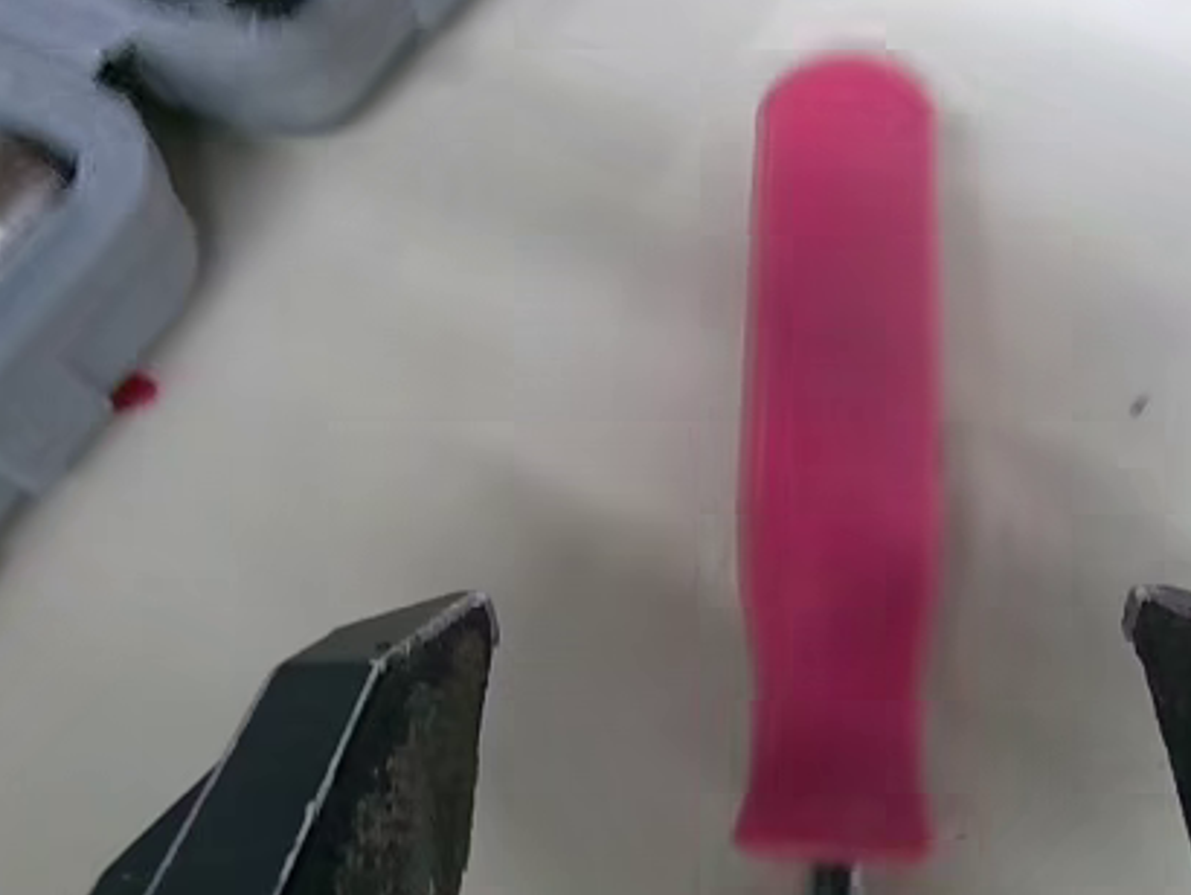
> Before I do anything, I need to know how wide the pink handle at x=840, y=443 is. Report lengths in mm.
19 millimeters.
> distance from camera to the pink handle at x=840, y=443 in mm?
106 millimeters.
